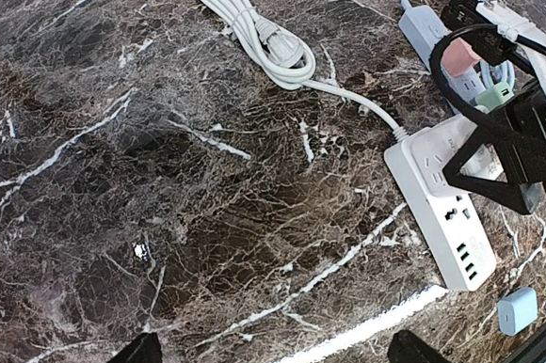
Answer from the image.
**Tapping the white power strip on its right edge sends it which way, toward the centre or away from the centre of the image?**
toward the centre

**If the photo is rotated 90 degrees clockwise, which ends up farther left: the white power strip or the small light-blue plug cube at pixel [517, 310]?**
the small light-blue plug cube

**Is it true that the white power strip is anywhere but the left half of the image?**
yes

